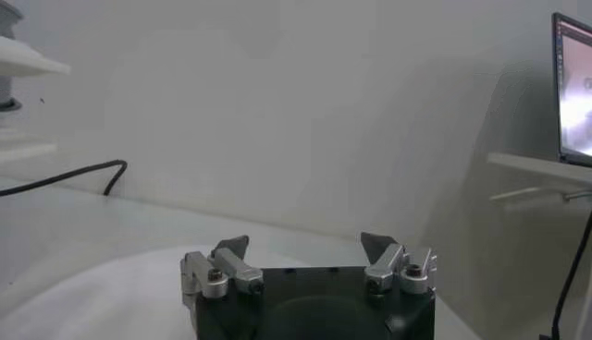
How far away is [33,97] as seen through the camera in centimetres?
45.3

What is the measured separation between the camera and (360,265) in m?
0.474

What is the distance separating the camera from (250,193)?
0.541 m

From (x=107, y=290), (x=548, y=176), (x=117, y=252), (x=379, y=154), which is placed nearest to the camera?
(x=107, y=290)

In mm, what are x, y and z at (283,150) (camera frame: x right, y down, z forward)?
(-26, -45, 536)

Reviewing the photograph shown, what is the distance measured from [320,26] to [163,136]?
315 mm

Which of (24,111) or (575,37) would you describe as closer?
(24,111)

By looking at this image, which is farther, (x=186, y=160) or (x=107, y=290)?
(x=186, y=160)

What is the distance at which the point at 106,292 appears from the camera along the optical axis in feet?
0.843

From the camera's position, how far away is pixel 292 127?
0.531 m

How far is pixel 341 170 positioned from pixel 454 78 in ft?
0.910

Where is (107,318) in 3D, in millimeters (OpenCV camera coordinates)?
(-151, 113, 238)

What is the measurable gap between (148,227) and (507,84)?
0.696m

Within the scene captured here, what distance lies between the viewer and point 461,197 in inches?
24.93

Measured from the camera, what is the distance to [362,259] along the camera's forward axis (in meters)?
0.501

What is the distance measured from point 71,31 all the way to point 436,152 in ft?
2.116

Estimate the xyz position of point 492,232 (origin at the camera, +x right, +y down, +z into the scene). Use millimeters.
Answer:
(428, 125, 666)

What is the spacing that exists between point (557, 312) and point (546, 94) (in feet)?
1.542

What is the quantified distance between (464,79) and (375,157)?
0.229 metres

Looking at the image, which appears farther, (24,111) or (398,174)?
(398,174)

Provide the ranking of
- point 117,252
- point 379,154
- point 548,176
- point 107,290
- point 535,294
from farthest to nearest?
1. point 535,294
2. point 379,154
3. point 548,176
4. point 117,252
5. point 107,290

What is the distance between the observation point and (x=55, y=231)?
1.171 feet

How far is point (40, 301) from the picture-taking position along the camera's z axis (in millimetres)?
221
